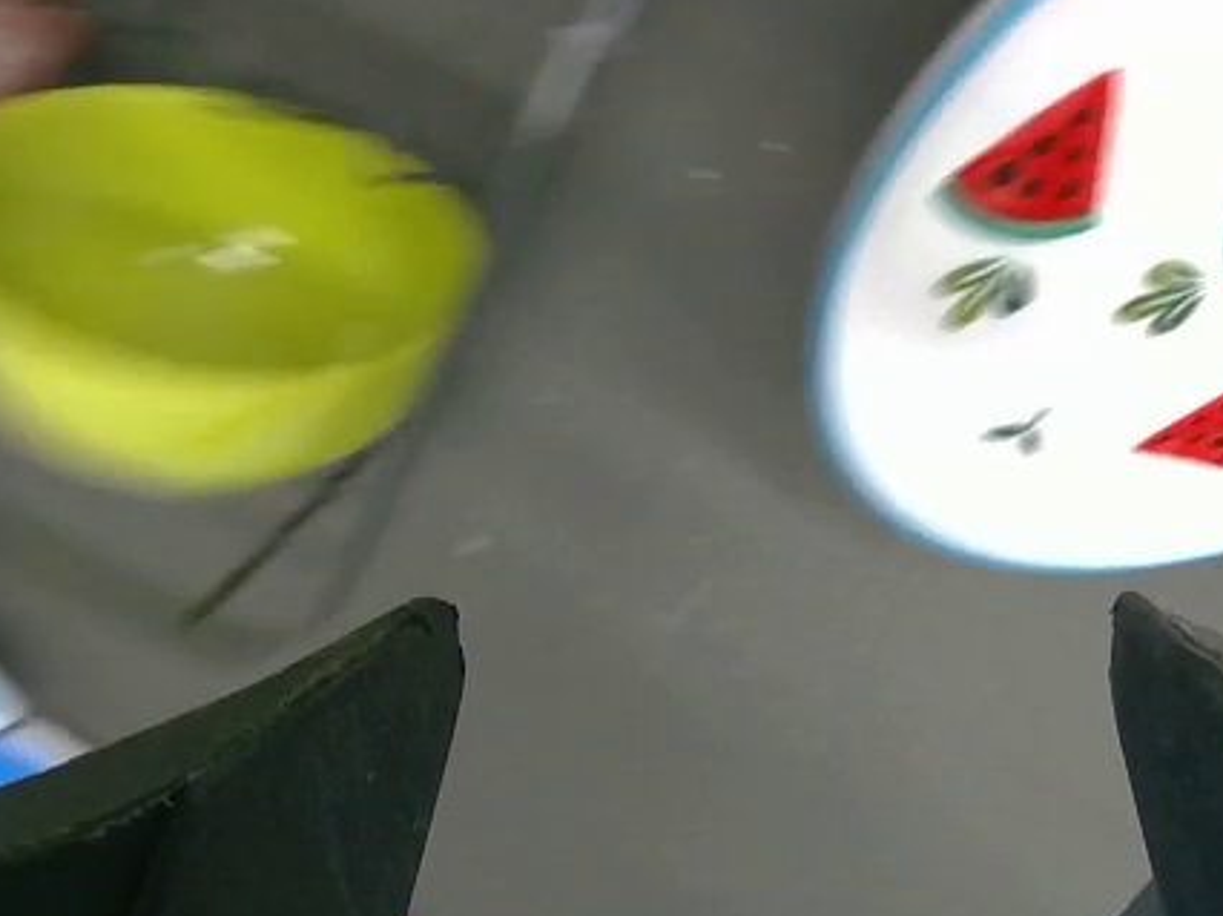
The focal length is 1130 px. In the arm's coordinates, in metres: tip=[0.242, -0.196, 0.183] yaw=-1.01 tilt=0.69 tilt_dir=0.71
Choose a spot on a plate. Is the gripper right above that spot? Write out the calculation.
Plate: at (1201, 268)
Where the gripper would land: (865, 425)
Offset right in the image ≈ 0.073 m
Offset up in the image ≈ 0.045 m
Image right, in the arm's axes = (cos(yaw), sin(yaw)) = (cos(-1.01), sin(-1.01)) = (0.532, -0.847)
Image up, in the arm's axes = (-sin(yaw), cos(yaw)) = (0.847, 0.532)
Move = offset right × image right + offset up × image up = 0.073 × (0.532, -0.847) + 0.045 × (0.847, 0.532) = (0.077, -0.038) m
New position = tip + move = (0.242, -0.196) + (0.077, -0.038) = (0.319, -0.234) m
Distance to move = √(0.077² + (-0.038)²) = 0.086 m
Lined up (within 0.02 m)? 0.086 ≥ 0.02, so no
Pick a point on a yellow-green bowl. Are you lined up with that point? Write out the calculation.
Yellow-green bowl: at (193, 291)
Where the gripper would land: (865, 425)
Offset right in the image ≈ -0.146 m
Offset up in the image ≈ 0.042 m
Image right, in the arm's axes = (cos(yaw), sin(yaw)) = (cos(-1.01), sin(-1.01)) = (0.532, -0.847)
Image up, in the arm's axes = (-sin(yaw), cos(yaw)) = (0.847, 0.532)
Move = offset right × image right + offset up × image up = -0.146 × (0.532, -0.847) + 0.042 × (0.847, 0.532) = (-0.042, 0.146) m
New position = tip + move = (0.242, -0.196) + (-0.042, 0.146) = (0.200, -0.050) m
Distance to move = √((-0.042)² + 0.146²) = 0.152 m
Lined up (within 0.02 m)? 0.152 ≥ 0.02, so no
